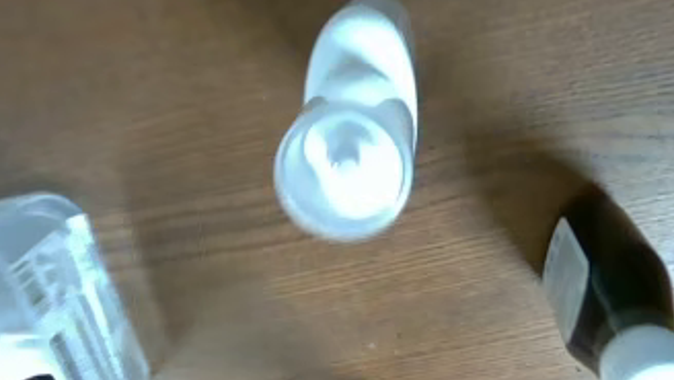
Query: In the actual world, pixel 103,302 is how far from pixel 451,235? Roughly is fine.
Result: Pixel 103,302 and pixel 451,235 sit about 16cm from each other.
Query: Compare the depth of pixel 469,72 and pixel 298,319. Which is farther?
Result: Ranking pixel 469,72 and pixel 298,319 by depth, the farther comes out as pixel 298,319.
Query: Of pixel 451,235 and pixel 370,122, is the latter farther from the camera? Write 1 for yes and 0 for no.
Result: 0
Query: Of pixel 42,370 and pixel 103,302, which lies nearer to the camera?
Result: For pixel 42,370 versus pixel 103,302, closer to the camera is pixel 42,370.
Query: Camera distance of pixel 218,56? Roughly is fine.
Result: Looking through the camera, pixel 218,56 is about 29cm away.
Query: Distance between pixel 42,370 and pixel 370,122 please
Roughly is fine.
Result: The vector from pixel 42,370 to pixel 370,122 has a length of 18cm.
